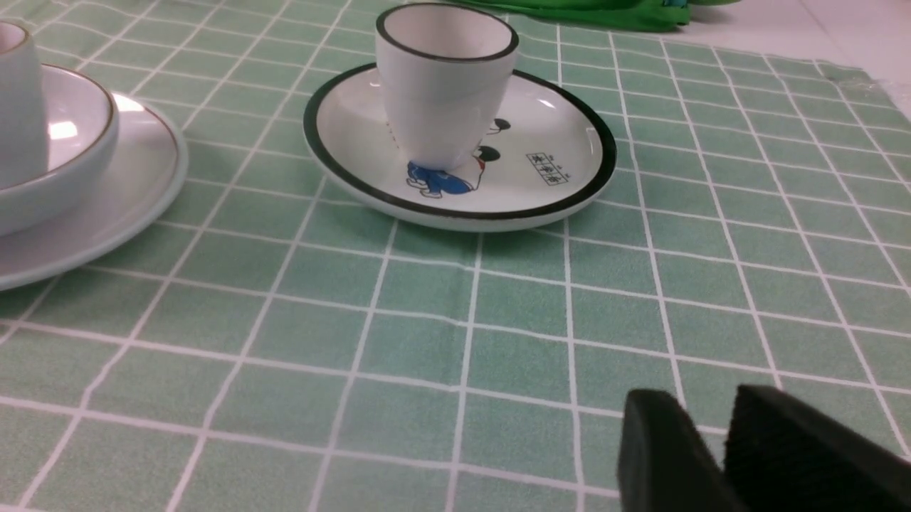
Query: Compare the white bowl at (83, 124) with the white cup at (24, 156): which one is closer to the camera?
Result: white cup
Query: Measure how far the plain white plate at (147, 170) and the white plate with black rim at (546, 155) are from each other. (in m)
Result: 0.237
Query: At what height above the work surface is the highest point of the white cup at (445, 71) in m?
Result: 0.086
